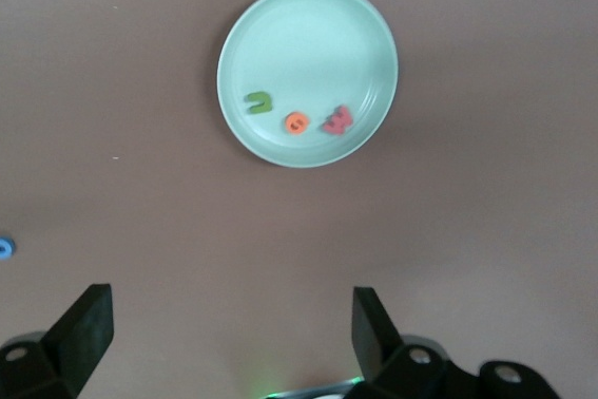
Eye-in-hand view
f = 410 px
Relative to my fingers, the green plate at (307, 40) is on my right.
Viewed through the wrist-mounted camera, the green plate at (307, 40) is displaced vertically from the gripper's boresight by 14.2 centimetres up.
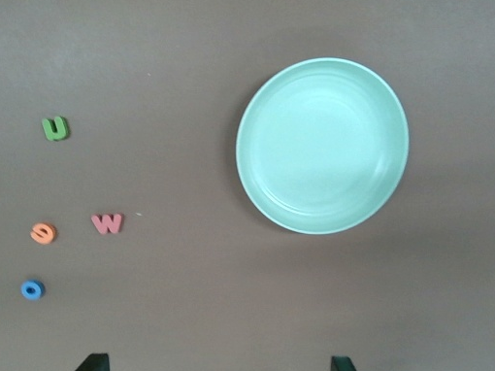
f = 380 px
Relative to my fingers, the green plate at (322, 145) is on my right.
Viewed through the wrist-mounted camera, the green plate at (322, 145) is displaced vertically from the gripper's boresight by 12.4 centimetres up.
